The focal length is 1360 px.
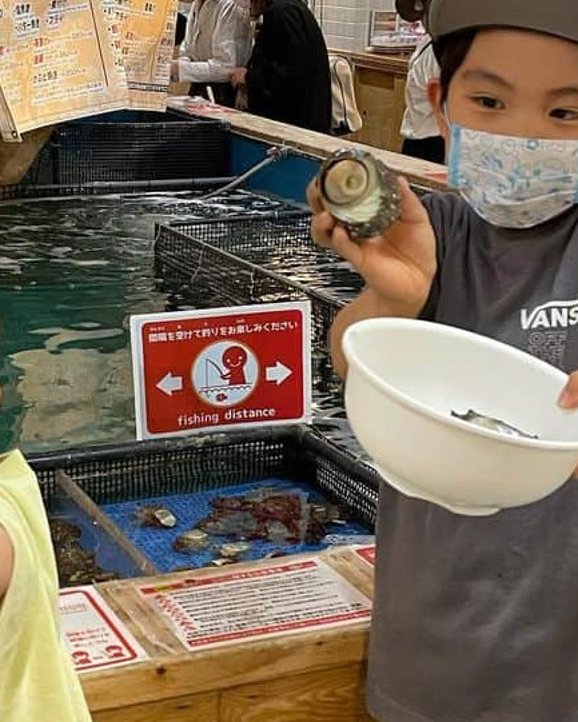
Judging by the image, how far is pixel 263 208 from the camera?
5426mm

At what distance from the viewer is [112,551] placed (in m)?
2.29

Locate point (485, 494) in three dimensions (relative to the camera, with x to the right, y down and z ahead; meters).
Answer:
(0.16, 0.11, 1.13)

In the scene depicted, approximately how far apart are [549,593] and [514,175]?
0.42 metres

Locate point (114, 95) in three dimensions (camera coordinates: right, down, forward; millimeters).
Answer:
(-603, -908, 4668)

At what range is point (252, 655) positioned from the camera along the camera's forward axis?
1.52 metres

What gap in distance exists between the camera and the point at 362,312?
1.48 m

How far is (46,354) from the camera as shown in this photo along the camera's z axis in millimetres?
3785

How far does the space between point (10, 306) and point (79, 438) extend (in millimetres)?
1258

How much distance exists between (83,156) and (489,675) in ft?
18.0

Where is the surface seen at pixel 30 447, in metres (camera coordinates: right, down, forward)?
(-0.55, 0.19, 2.86)

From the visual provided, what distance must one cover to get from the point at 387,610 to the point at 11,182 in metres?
4.88

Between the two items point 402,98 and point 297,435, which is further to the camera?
point 402,98

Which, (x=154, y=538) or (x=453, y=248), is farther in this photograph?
(x=154, y=538)

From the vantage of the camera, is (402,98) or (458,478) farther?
(402,98)

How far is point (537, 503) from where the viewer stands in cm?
139

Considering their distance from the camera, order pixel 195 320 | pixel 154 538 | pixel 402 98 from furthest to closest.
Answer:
pixel 402 98
pixel 154 538
pixel 195 320

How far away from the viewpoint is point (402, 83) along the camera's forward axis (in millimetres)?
10096

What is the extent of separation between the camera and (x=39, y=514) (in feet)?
3.70

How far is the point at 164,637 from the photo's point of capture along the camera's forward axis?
1534 millimetres

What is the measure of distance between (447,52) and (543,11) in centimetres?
13

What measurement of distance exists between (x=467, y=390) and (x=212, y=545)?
1.16 meters

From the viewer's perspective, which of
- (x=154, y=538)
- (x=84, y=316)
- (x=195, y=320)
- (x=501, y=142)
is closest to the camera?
(x=501, y=142)
